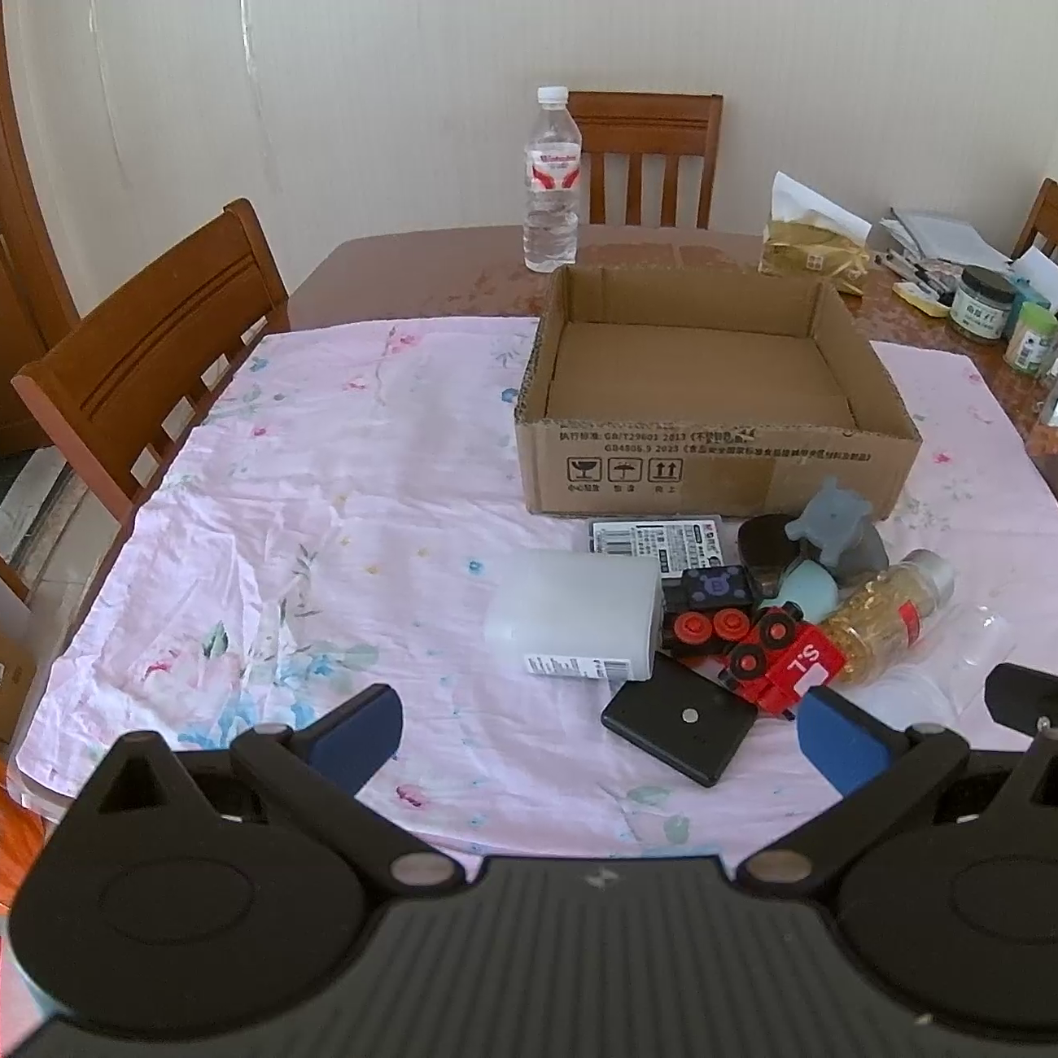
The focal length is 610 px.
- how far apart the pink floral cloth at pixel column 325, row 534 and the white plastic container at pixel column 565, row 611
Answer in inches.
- 7.6 in
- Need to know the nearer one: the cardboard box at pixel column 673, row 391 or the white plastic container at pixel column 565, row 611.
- The white plastic container
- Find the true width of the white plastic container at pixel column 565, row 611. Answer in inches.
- 3.3 in
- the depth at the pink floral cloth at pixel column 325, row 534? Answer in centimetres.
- 37.8 cm
